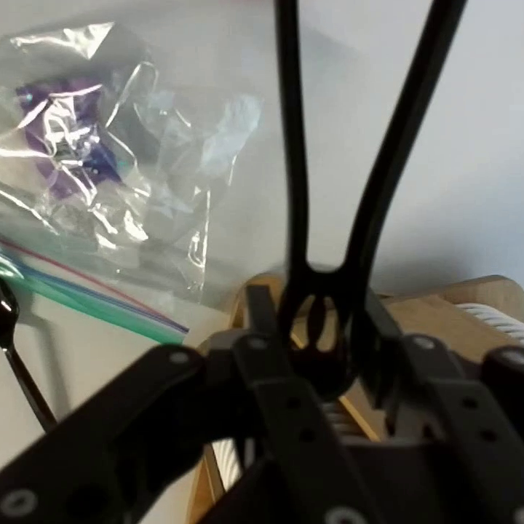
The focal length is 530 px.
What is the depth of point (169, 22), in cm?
29.3
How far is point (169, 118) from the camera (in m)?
0.304
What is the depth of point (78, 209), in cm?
30.8
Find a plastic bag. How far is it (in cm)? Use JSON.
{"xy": [69, 183], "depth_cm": 29.7}
